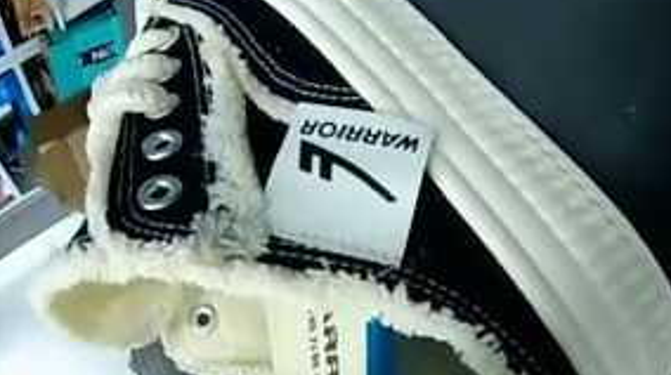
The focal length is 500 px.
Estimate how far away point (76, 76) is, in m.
1.36
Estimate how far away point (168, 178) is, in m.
0.11
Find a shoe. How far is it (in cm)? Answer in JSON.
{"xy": [525, 298], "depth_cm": 10.3}
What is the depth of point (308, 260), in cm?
10.5
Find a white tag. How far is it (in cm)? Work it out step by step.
Pixel: (346, 175)
Edges: (276, 161), (417, 198)
Apparent size = √((417 − 276)² + (198 − 161)²) = 146 px
Real size ≈ 3.4 cm
Distance from the camera = focal length × real size / apparent size = 500 × 3.4 / 146 = 11.6 cm
